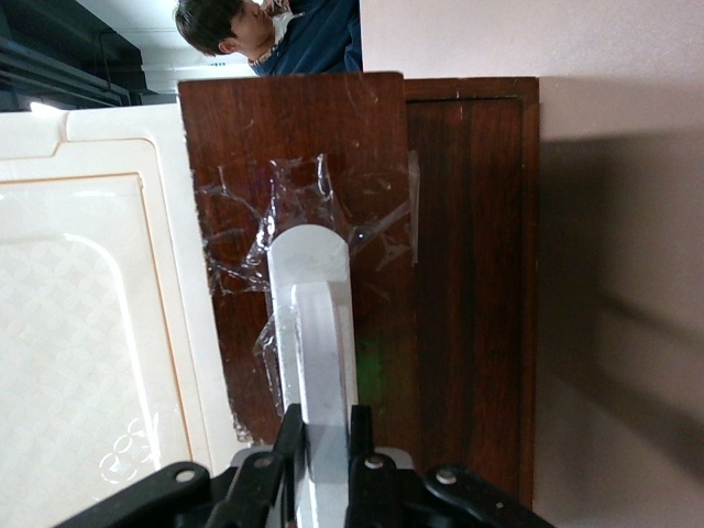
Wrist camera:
* **the spot at pixel (x=625, y=271) depth beyond the spot at pixel (x=171, y=474):** 11.3 cm
* **the spot at pixel (x=466, y=491) depth value:** 10.1 cm
* **depth order the spot at pixel (x=75, y=349) vs the spot at pixel (x=331, y=63) - farther:** the spot at pixel (x=331, y=63)
* **depth reading for the spot at pixel (x=678, y=30):** 17.4 cm
* **distance camera to the spot at pixel (x=48, y=344):** 26.6 cm
